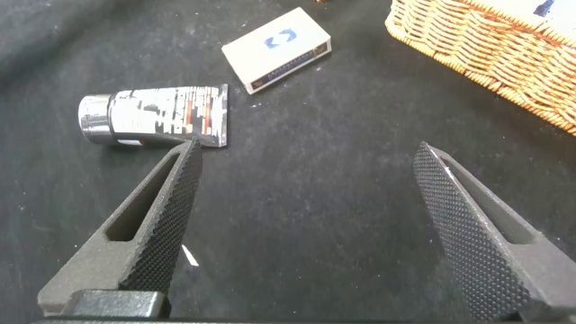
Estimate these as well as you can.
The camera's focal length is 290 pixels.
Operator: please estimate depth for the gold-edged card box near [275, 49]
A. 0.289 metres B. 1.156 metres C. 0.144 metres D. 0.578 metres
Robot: A
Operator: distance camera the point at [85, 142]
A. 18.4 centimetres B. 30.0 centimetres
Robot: B
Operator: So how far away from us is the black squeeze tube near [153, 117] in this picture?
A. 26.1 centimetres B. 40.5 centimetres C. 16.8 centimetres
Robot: A
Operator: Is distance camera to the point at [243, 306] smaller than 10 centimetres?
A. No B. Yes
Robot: A
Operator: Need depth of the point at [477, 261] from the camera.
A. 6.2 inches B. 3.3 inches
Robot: B
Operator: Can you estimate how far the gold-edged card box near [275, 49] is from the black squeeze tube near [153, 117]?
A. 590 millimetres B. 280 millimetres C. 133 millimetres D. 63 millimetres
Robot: C
